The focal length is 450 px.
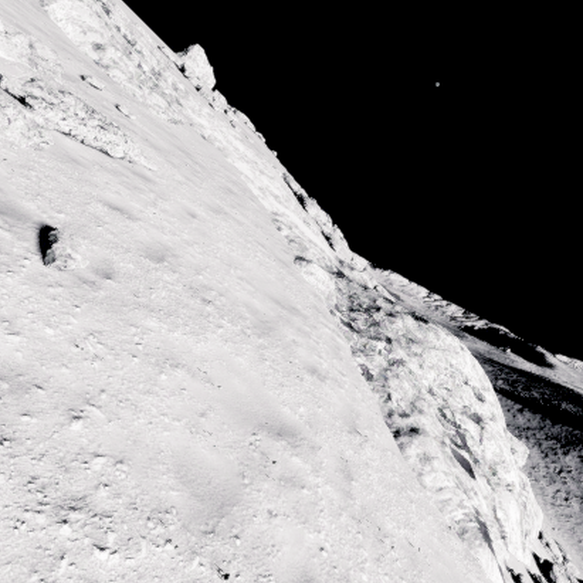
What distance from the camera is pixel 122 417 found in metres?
4.22

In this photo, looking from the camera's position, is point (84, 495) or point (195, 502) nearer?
point (84, 495)

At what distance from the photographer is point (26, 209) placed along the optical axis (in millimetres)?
5755

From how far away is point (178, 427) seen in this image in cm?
461

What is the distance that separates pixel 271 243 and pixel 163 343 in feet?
24.8

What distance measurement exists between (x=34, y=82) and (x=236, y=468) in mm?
7432

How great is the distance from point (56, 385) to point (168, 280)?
304 cm

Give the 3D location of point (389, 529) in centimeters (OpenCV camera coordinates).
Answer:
(138, 336, 613)

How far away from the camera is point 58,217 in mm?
6118

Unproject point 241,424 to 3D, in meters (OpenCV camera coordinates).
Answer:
(-0.59, 1.62, 5.37)

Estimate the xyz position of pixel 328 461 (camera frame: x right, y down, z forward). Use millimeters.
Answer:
(519, 2383, 6154)

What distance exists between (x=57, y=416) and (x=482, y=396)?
42.3ft

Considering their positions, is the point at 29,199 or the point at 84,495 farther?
the point at 29,199

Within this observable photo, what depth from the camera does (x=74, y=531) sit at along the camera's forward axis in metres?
3.12

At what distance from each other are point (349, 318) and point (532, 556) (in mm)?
8775

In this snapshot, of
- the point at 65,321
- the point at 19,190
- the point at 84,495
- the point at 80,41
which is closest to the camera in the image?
the point at 84,495

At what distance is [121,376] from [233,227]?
23.0ft

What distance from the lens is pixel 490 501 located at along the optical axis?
10.3 meters

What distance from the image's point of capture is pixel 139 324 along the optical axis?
218 inches

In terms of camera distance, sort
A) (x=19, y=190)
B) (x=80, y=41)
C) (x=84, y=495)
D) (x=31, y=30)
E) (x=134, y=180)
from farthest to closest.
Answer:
1. (x=80, y=41)
2. (x=31, y=30)
3. (x=134, y=180)
4. (x=19, y=190)
5. (x=84, y=495)

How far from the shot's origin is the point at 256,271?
396 inches

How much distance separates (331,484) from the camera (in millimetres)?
5790

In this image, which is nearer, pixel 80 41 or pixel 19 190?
pixel 19 190
